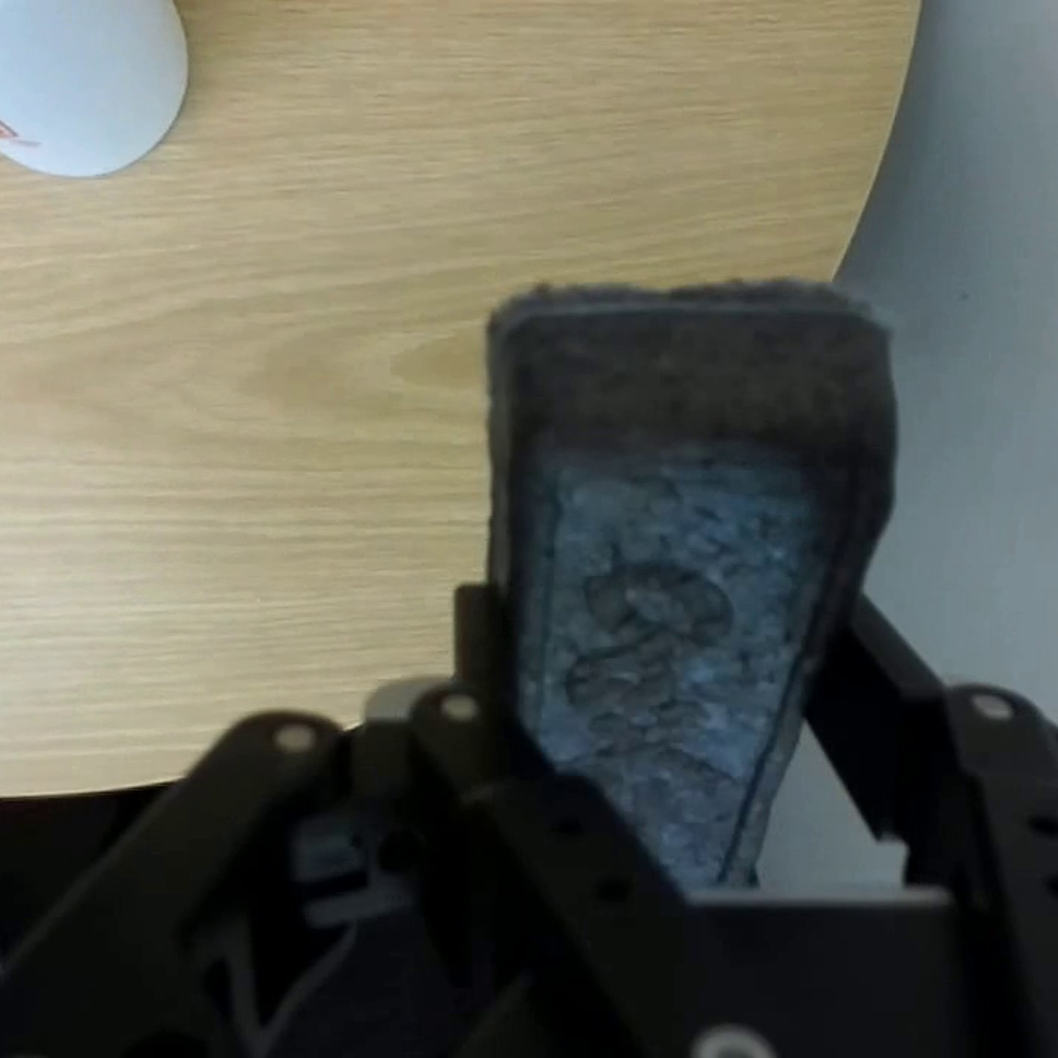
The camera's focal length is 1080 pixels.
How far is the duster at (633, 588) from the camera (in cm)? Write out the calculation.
True size ≈ 4.4 cm
Opposite edges: (497, 590), (859, 586)
Apparent size = √((859 - 497)² + (590 - 586)²) = 362 px
Distance from the camera = focal length · true size / apparent size = 1080 · 4.4 / 362 = 13.1 cm
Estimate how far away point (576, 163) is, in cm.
45.3
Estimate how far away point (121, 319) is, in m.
0.438
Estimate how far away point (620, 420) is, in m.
0.119
